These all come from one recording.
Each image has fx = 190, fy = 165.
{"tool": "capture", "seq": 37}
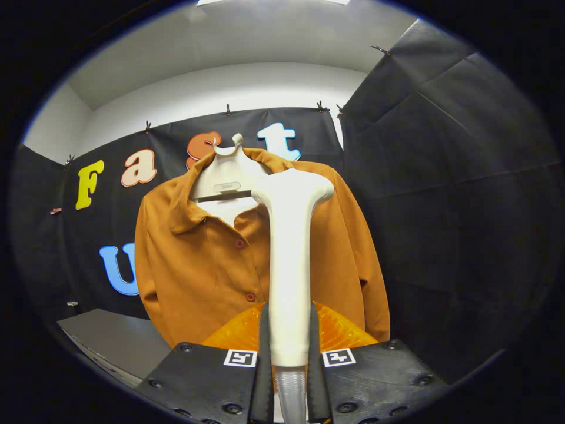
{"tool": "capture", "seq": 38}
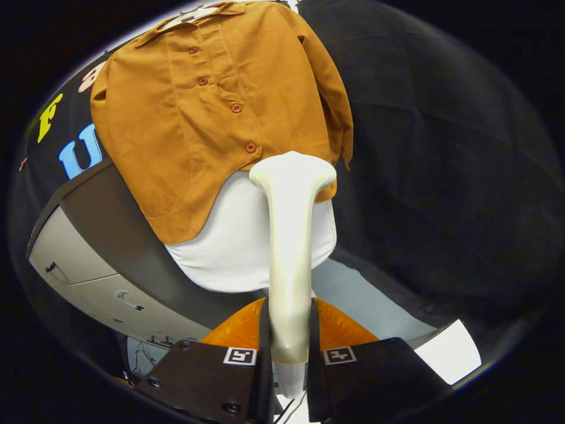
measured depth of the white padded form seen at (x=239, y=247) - 33.5 cm
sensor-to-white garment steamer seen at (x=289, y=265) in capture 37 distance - 12.7 cm
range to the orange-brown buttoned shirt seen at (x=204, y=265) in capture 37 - 28.4 cm
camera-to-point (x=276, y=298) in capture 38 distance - 11.7 cm
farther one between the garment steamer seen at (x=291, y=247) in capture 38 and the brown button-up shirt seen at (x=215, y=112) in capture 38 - the brown button-up shirt
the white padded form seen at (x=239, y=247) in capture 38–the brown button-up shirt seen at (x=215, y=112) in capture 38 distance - 26.0 cm
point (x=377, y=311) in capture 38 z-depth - 106.2 cm
